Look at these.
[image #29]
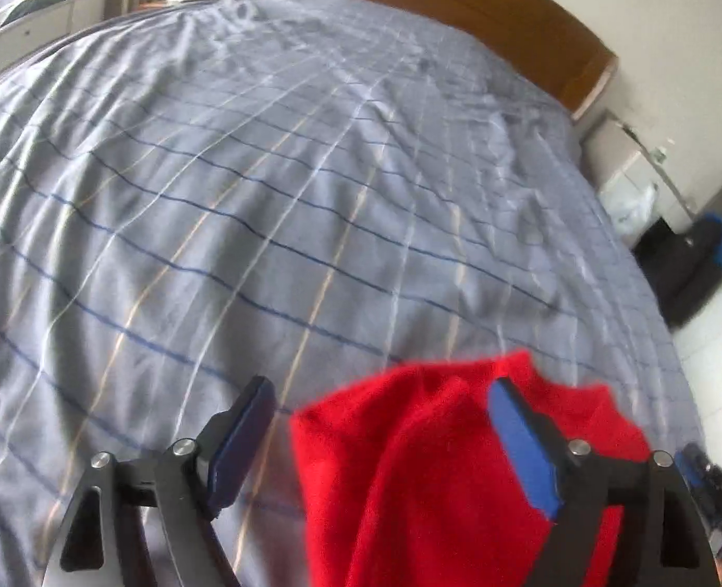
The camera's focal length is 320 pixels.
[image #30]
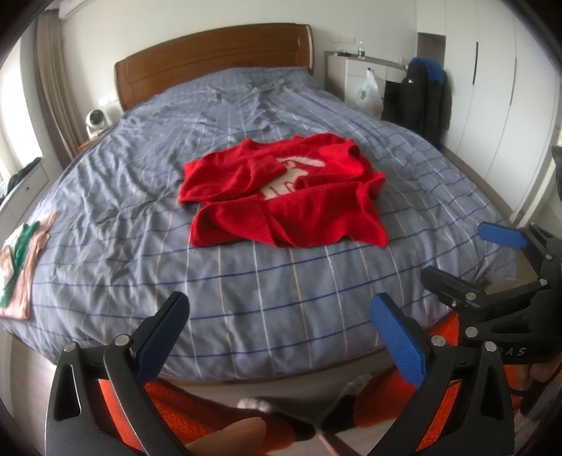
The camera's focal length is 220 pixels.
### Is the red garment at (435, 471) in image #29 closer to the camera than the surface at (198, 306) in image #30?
Yes.

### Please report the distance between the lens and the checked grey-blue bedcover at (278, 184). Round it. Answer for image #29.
About 0.25 m.

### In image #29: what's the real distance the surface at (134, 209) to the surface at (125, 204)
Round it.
About 0.01 m.

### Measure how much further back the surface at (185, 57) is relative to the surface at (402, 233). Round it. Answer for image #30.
About 0.94 m.

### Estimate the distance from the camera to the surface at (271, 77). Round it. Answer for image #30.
About 1.31 m.

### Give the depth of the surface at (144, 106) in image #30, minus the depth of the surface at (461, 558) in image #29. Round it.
1.12 m.

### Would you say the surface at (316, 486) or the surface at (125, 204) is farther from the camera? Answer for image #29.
The surface at (125, 204).

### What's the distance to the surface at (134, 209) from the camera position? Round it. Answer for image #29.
About 0.18 m.

